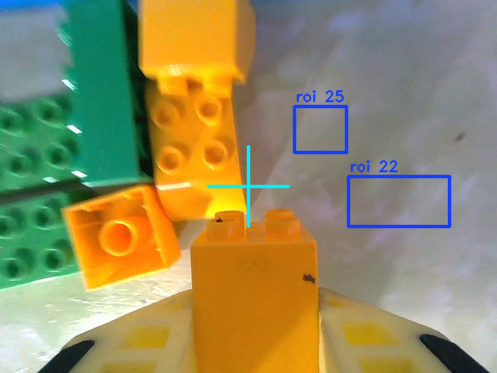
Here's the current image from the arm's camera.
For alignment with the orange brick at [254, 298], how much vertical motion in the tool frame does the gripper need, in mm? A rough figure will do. 18 mm up
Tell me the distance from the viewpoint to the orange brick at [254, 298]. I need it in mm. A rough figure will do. 72 mm
